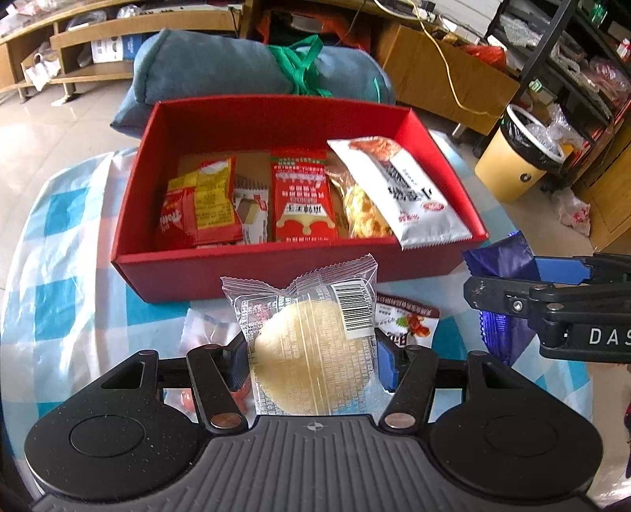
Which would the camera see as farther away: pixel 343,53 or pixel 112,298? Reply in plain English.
Pixel 343,53 is farther.
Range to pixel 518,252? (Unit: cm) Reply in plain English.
The depth is 15.9 cm.
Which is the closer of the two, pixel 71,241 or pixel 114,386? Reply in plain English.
pixel 114,386
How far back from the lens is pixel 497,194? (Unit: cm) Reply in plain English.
Close to 85.0 cm.
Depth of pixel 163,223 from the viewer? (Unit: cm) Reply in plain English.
Approximately 21.8 cm.
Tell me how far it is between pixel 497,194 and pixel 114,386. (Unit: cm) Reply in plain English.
roughly 107.5 cm
